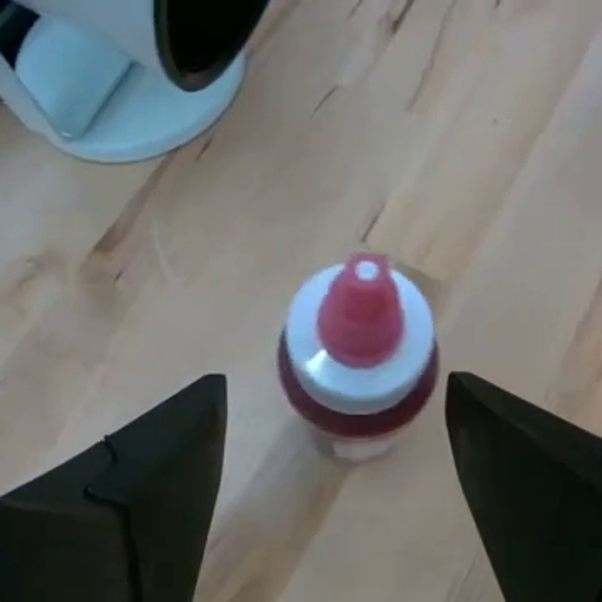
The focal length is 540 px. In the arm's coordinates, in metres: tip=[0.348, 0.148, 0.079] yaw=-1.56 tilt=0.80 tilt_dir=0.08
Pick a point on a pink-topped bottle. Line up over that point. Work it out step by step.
Pink-topped bottle: at (360, 355)
Going straight down, the gripper lands at: (341, 401)
Error right in the picture ≈ 0.003 m
Error up in the picture ≈ 0.006 m
Picture right, in the arm's axes = (cos(yaw), sin(yaw)) = (cos(-1.56), sin(-1.56)) = (0.011, -1.000)
Picture up, in the arm's axes = (-sin(yaw), cos(yaw)) = (1.000, 0.011)
Move = error right × picture right + error up × picture up = 0.003 × (0.011, -1.000) + 0.006 × (1.000, 0.011) = (0.006, -0.003) m
Target = tip + move = (0.348, 0.148) + (0.006, -0.003) = (0.354, 0.145) m
Length of the move = √(0.006² + (-0.003)²) = 0.007 m
Lined up to begin with (within 0.02 m)? 0.007 < 0.02, so yes
